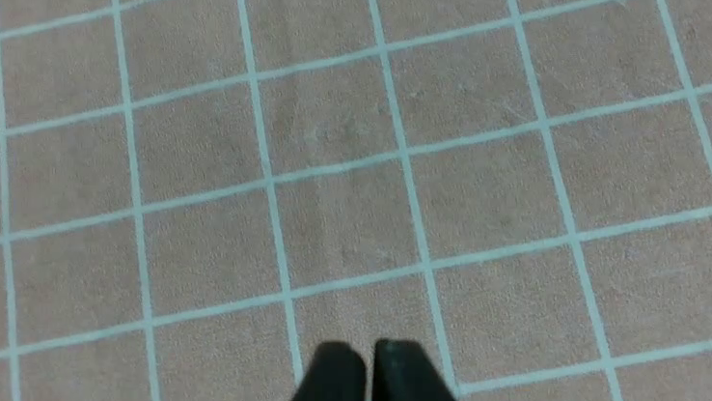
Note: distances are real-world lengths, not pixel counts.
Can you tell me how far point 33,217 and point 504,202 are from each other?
164mm

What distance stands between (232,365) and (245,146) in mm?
75

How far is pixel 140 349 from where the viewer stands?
0.29m

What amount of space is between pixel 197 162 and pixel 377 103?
0.07 metres

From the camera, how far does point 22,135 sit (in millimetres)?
318

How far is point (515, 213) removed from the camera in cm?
28.4

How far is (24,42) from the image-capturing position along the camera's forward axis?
1.077 ft

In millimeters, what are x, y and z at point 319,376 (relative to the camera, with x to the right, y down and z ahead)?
(-4, 21, 102)

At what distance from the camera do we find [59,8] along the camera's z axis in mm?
330

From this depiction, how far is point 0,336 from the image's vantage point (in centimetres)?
29.9

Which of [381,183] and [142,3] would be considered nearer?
[381,183]

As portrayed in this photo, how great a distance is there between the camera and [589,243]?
0.28 m

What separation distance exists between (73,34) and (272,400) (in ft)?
0.51

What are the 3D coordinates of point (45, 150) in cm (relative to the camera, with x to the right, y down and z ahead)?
(-11.2, -1.8, 31.5)

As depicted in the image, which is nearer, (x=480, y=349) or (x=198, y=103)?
(x=480, y=349)

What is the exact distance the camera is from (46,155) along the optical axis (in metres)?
0.31

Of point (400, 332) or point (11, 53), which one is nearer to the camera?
point (400, 332)

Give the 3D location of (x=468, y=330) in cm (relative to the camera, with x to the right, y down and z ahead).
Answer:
(3.6, 4.1, 27.6)

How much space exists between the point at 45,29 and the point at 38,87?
0.02m

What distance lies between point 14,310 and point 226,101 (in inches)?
4.02

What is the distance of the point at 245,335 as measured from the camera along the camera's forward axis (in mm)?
286
